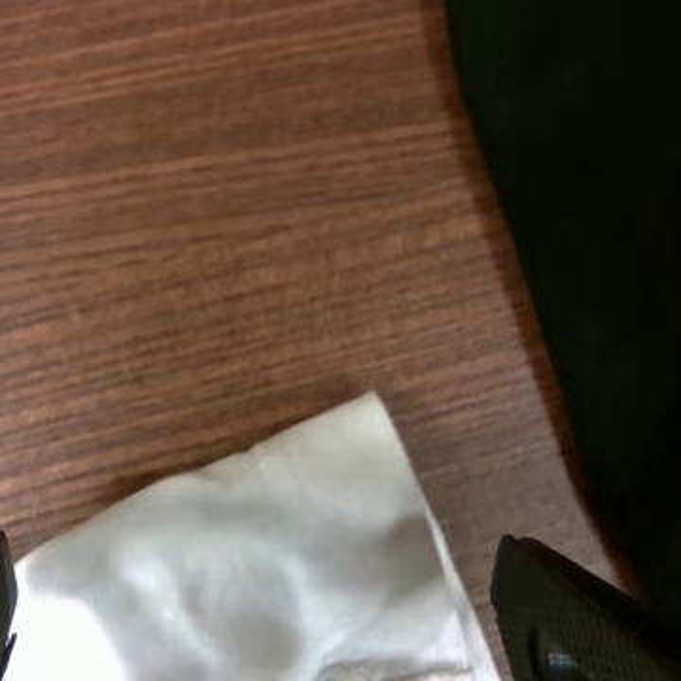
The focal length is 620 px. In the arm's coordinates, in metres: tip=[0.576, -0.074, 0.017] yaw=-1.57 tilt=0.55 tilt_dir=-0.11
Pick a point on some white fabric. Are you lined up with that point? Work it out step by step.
White fabric: at (261, 570)
Going straight down, the gripper lands at: (258, 539)
Gap right in the image ≈ 0.000 m
Gap up in the image ≈ -0.005 m
Image right, in the arm's axes = (cos(yaw), sin(yaw)) = (cos(-1.57), sin(-1.57)) = (0.001, -1.000)
Image up, in the arm's axes = (-sin(yaw), cos(yaw)) = (1.000, 0.001)
Move = gap right × image right + gap up × image up = 0.000 × (0.001, -1.000) + (-0.005) × (1.000, 0.001) = (-0.005, 0.000) m
New position = tip + move = (0.576, -0.074) + (-0.005, 0.000) = (0.571, -0.074) m
Distance to move = √((-0.005)² + 0.000²) = 0.005 m
Lined up (within 0.02 m)? 0.005 < 0.02, so yes
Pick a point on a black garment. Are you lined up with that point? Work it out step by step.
Black garment: at (674, 116)
Going straight down, the gripper lands at: (258, 539)
Gap right in the image ≈ 0.085 m
Gap up in the image ≈ 0.085 m
Image right, in the arm's axes = (cos(yaw), sin(yaw)) = (cos(-1.57), sin(-1.57)) = (0.001, -1.000)
Image up, in the arm's axes = (-sin(yaw), cos(yaw)) = (1.000, 0.001)
Move = gap right × image right + gap up × image up = 0.085 × (0.001, -1.000) + 0.085 × (1.000, 0.001) = (0.085, -0.085) m
New position = tip + move = (0.576, -0.074) + (0.085, -0.085) = (0.661, -0.159) m
Distance to move = √(0.085² + (-0.085)²) = 0.120 m
Lined up (within 0.02 m)? 0.120 ≥ 0.02, so no
